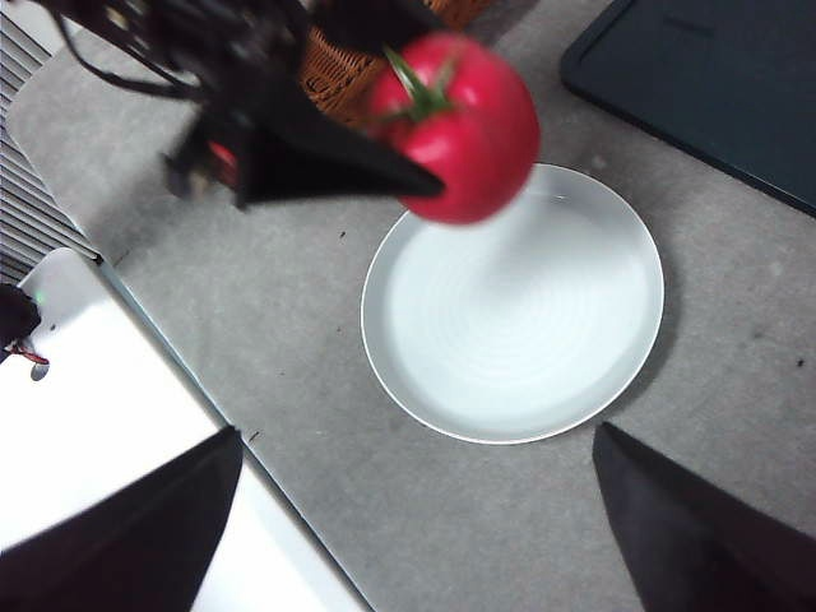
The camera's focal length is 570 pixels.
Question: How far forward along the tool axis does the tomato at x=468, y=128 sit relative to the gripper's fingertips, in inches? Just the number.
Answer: 4.9

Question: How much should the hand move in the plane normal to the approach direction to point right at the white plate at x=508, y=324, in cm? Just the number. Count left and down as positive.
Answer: [-5.6, 7.0]

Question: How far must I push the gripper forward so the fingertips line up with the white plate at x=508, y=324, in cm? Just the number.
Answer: 22.6

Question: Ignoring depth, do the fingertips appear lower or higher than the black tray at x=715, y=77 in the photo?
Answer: lower

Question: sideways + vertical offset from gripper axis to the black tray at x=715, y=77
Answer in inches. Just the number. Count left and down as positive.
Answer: [-7.6, -2.9]

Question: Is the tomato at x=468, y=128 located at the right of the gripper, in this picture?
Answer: yes

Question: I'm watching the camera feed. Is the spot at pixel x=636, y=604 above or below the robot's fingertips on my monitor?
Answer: below

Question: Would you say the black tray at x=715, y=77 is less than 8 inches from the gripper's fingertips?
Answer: no

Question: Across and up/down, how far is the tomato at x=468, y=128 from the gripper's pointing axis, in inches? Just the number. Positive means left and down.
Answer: [-0.7, -2.2]

